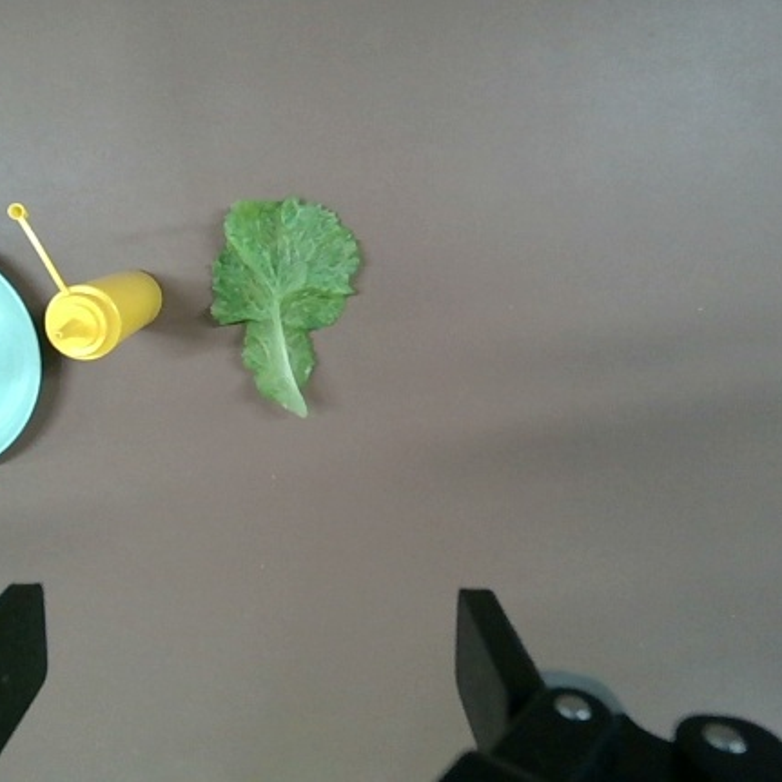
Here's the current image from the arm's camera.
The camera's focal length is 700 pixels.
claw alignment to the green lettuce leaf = 0.0 centimetres to the right, 7.7 centimetres up.
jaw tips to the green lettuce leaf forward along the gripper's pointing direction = 40.3 centimetres.
